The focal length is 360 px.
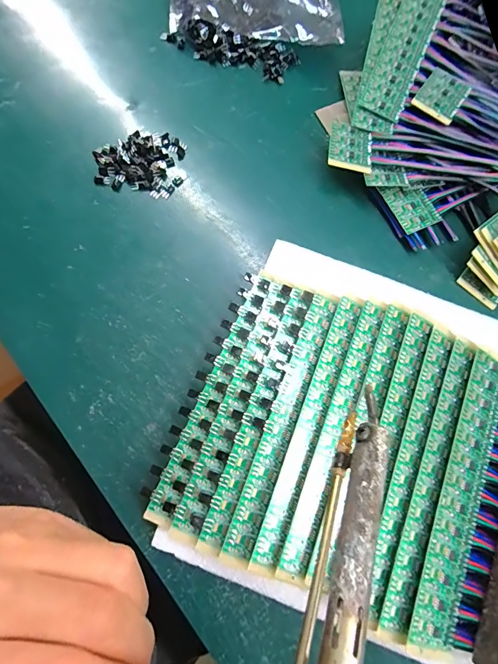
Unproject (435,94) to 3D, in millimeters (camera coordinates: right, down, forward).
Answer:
(142, -181, 276)

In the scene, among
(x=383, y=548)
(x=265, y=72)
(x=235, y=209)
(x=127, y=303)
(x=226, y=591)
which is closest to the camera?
(x=383, y=548)

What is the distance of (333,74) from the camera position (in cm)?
31.0

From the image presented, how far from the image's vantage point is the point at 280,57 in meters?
0.312

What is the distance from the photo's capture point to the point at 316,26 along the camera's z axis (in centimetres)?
31.0

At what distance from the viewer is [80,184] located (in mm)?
275

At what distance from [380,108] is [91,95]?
230 millimetres

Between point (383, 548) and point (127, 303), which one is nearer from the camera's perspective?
point (383, 548)

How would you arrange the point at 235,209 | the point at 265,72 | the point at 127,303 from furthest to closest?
the point at 265,72, the point at 235,209, the point at 127,303

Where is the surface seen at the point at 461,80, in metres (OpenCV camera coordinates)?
(0.164, -0.195, 0.280)

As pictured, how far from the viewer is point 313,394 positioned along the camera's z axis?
21.3 centimetres

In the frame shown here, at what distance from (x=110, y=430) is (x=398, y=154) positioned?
0.287 meters

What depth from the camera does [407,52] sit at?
0.922 ft

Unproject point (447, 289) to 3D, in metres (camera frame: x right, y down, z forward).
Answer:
(0.146, -0.031, 0.266)

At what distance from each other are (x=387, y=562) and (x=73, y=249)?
0.277 m

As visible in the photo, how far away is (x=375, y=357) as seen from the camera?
0.217 metres

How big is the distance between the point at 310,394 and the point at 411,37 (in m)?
0.290

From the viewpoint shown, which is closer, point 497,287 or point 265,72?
point 497,287

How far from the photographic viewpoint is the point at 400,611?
182 mm

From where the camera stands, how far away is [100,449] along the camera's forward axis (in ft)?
0.741

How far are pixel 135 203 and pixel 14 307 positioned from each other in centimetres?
11.4

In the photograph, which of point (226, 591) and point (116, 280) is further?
point (116, 280)

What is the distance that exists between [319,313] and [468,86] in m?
0.221
